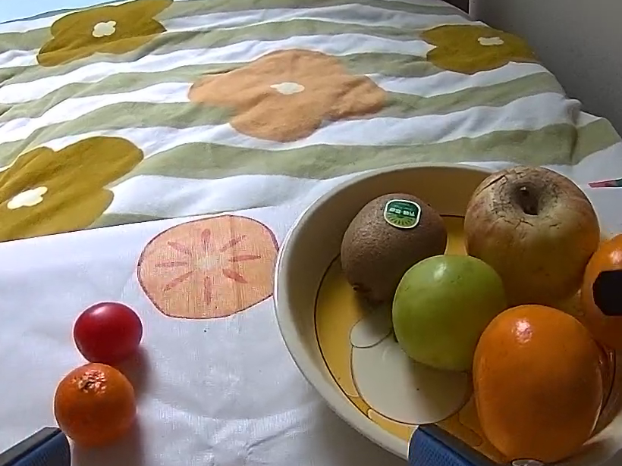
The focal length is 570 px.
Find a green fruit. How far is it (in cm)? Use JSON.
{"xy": [448, 297], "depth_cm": 22.5}
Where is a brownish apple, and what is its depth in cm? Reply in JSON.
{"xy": [529, 222], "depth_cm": 23.7}
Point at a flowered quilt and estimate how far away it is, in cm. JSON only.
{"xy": [238, 99], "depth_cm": 79.3}
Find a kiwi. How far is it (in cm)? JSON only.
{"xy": [394, 233], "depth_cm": 26.5}
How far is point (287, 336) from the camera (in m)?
0.24
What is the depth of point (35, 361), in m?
0.28
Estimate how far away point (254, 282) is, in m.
0.31
